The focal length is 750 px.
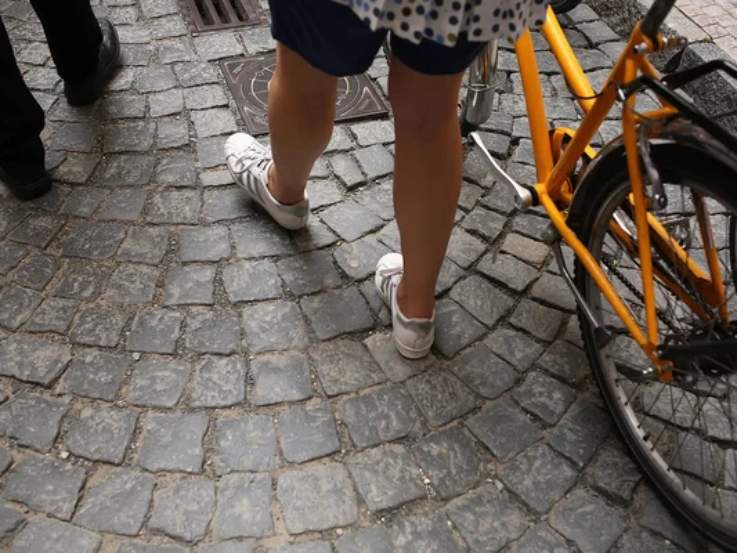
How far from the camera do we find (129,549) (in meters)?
1.83

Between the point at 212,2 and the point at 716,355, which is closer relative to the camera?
the point at 716,355

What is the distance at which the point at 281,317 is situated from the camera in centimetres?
232

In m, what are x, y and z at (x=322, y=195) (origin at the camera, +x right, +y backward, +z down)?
(-0.16, -2.69, -0.29)

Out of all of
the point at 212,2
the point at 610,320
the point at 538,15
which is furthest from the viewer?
the point at 212,2

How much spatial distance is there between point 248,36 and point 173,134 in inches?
27.1

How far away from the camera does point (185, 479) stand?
1962 millimetres

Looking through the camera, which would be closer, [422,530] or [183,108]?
[422,530]

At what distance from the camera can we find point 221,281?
2410 millimetres

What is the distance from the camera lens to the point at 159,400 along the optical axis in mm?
2116

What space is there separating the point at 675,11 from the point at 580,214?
1798 mm

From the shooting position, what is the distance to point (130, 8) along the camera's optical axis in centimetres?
339

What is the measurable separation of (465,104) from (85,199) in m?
1.38

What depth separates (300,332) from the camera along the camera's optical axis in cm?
229

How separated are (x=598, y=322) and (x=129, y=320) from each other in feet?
4.54

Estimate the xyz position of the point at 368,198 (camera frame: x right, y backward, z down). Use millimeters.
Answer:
(0, -2690, -281)

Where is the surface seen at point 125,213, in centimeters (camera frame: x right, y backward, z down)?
(-84, -260, -22)

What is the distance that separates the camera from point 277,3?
1641 millimetres

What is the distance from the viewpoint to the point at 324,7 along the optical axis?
4.96ft

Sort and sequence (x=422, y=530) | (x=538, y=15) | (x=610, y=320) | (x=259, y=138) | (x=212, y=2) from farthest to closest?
(x=212, y=2)
(x=259, y=138)
(x=610, y=320)
(x=422, y=530)
(x=538, y=15)

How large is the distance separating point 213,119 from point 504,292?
4.40 feet

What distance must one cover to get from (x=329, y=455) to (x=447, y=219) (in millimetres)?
709

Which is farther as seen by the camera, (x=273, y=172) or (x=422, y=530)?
(x=273, y=172)
